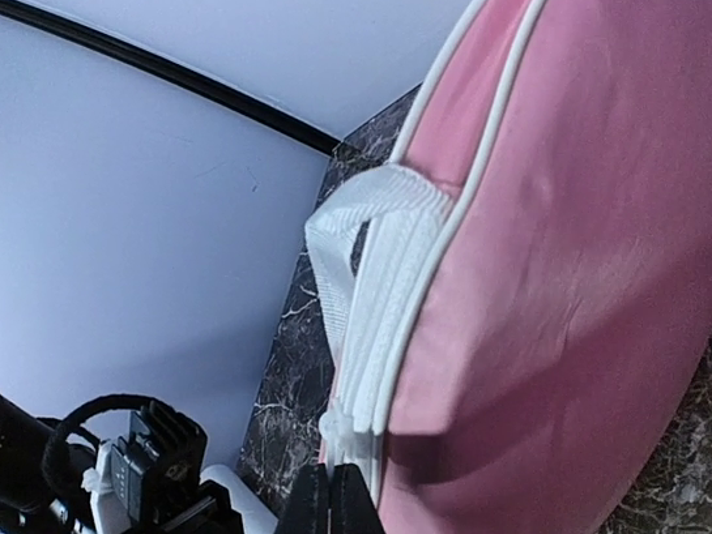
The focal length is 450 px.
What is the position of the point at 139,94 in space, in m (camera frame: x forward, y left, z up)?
(0.742, 0.412, 0.330)

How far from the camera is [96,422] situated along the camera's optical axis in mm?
644

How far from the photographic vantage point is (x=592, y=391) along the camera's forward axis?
160mm

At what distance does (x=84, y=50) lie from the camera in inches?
27.21

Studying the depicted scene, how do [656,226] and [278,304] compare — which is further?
[278,304]

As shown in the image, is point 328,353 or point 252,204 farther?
point 252,204

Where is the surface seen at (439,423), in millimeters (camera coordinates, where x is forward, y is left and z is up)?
(114, -23, -42)

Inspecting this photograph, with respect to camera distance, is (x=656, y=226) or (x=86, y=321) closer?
(x=656, y=226)

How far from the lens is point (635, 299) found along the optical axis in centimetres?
15.3

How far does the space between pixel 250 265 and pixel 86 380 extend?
1.195ft

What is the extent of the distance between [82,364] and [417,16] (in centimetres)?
74.9

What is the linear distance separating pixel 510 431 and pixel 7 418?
0.771ft

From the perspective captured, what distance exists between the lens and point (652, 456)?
19.4 centimetres

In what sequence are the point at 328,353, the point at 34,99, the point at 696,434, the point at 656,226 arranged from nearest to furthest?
the point at 656,226, the point at 696,434, the point at 328,353, the point at 34,99

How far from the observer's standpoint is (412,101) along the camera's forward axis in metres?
0.630

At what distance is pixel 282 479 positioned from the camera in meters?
0.544

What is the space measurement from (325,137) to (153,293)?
46.3 cm

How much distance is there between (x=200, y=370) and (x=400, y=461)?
0.703m

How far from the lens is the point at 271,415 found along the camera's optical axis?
25.91 inches

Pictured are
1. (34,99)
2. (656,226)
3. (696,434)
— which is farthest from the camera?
(34,99)

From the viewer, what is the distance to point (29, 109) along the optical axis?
2.080 ft

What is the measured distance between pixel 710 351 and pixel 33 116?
95.4 centimetres

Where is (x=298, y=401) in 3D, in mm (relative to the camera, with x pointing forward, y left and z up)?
(592, 77, -185)
